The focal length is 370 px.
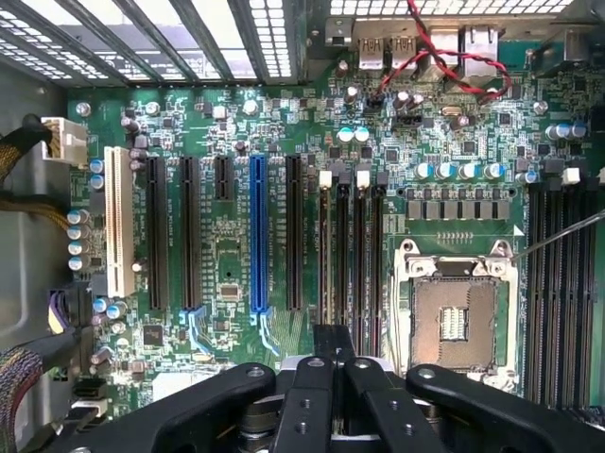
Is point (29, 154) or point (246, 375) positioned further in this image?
point (29, 154)

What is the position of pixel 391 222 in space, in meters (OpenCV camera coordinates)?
(0.054, -0.005, 0.222)

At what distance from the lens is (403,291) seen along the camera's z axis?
0.223 metres

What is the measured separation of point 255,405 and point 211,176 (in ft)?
0.503

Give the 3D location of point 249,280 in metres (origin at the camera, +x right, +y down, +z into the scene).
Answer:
(-0.032, 0.030, 0.226)

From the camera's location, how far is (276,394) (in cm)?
10.3

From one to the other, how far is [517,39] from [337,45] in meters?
0.100

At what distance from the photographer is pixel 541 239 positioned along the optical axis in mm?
217

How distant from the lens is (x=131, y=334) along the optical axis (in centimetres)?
22.9

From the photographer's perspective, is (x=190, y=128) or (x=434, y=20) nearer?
(x=434, y=20)

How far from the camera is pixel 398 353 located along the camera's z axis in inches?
8.83

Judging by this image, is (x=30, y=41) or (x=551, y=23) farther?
(x=551, y=23)

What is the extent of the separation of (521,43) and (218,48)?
0.166 metres

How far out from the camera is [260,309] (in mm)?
215

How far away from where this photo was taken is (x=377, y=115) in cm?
22.0

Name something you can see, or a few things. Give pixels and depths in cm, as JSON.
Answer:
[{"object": "empty square processor socket", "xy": [456, 316], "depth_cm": 22.3}, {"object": "ram", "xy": [325, 255], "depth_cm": 22.2}]

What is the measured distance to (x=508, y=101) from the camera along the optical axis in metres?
0.218

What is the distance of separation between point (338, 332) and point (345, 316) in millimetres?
76
